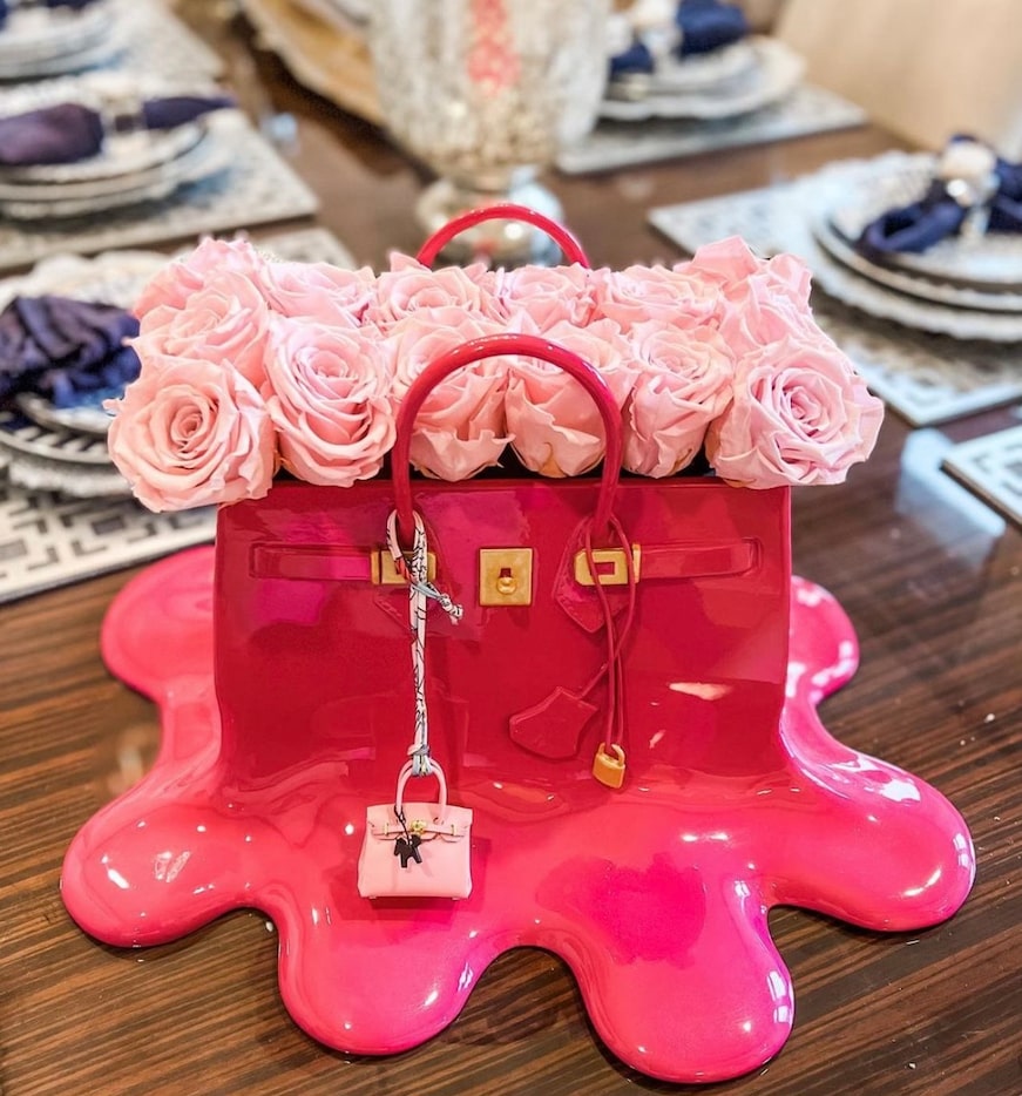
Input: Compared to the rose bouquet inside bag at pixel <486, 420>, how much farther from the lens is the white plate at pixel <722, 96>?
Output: 2.7 ft.
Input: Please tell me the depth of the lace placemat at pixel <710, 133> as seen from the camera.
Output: 5.4 ft.
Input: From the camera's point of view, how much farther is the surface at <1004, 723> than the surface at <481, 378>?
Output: 0.5 ft.
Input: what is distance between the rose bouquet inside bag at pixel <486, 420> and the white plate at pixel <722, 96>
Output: 3.0 ft.
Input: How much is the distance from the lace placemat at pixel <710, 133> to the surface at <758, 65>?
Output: 0.4 ft.
